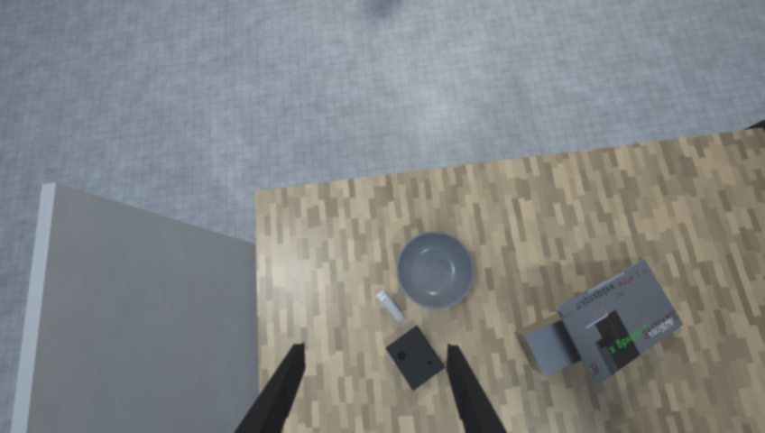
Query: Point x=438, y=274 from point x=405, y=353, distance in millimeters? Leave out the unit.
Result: 123
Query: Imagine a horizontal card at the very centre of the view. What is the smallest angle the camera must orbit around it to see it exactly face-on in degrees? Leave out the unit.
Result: 13
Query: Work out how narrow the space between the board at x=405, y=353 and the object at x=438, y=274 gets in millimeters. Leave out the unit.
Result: 33
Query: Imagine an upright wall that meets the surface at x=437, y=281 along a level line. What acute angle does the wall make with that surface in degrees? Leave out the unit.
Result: 90
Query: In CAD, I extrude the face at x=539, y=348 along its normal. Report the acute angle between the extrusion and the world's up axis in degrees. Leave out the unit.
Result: 0
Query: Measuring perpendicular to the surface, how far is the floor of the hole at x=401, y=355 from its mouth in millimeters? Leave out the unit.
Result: 10
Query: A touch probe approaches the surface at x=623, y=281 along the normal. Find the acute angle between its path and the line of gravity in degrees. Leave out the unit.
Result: 21
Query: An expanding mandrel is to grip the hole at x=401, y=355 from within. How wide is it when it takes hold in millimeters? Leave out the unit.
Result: 12
